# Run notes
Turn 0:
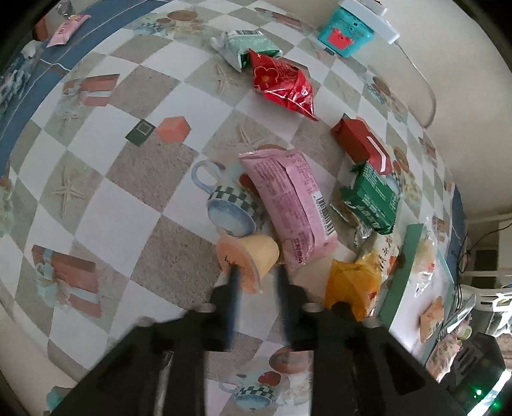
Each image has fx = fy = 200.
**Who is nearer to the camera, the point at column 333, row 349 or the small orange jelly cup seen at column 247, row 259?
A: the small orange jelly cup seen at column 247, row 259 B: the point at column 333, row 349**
B: the point at column 333, row 349

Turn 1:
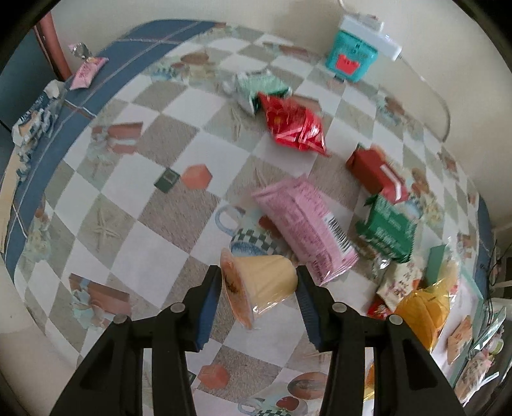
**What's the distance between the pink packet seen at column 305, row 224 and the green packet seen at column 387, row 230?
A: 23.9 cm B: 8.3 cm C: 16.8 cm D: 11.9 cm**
B: 8.3 cm

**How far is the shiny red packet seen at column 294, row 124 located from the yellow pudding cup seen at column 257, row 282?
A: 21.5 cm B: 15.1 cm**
B: 15.1 cm

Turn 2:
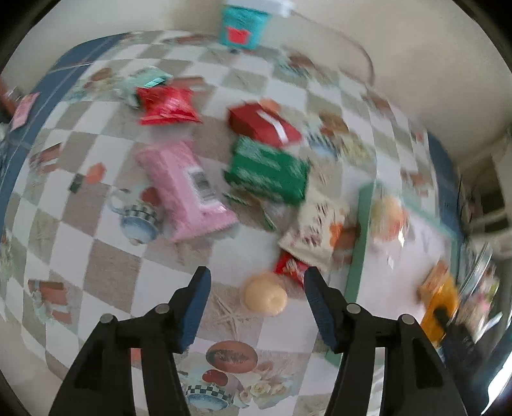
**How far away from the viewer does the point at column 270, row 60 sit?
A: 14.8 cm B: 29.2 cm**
B: 29.2 cm

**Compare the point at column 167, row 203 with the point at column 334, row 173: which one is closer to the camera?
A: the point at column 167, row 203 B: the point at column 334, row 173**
A: the point at column 167, row 203

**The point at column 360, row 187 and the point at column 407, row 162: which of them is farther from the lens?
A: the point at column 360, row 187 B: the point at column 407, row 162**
B: the point at column 407, row 162

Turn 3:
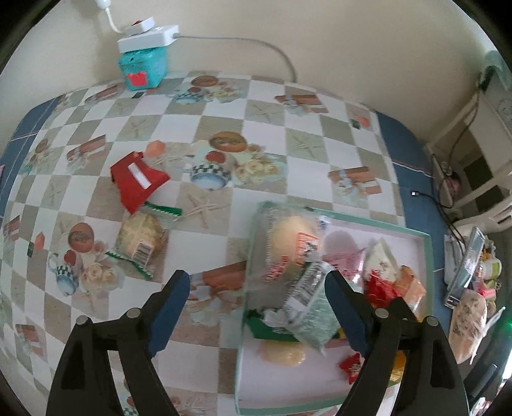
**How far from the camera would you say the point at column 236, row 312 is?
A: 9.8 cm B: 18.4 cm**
B: 18.4 cm

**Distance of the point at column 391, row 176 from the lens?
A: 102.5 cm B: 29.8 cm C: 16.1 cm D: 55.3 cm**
B: 29.8 cm

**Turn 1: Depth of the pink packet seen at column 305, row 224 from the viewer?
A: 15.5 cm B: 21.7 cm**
A: 15.5 cm

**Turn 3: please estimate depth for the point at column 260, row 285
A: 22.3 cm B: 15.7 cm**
B: 15.7 cm

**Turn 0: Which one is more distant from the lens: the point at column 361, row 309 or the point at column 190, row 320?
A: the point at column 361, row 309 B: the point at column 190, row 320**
A: the point at column 361, row 309

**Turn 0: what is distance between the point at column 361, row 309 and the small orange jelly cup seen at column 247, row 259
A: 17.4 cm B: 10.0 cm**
B: 10.0 cm

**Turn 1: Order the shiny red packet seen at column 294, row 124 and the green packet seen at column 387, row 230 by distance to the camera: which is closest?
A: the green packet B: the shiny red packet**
A: the green packet

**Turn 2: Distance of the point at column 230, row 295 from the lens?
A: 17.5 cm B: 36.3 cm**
A: 17.5 cm

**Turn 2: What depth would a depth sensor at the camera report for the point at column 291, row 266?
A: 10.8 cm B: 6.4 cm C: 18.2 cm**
C: 18.2 cm

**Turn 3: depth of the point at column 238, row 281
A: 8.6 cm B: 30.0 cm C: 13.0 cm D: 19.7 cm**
D: 19.7 cm

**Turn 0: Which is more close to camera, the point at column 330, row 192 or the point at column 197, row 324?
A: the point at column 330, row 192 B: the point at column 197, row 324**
B: the point at column 197, row 324

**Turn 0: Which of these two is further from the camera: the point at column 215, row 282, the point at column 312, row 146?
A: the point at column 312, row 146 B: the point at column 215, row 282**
A: the point at column 312, row 146

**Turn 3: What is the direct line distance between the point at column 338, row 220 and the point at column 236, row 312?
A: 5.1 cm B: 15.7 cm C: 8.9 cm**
B: 15.7 cm

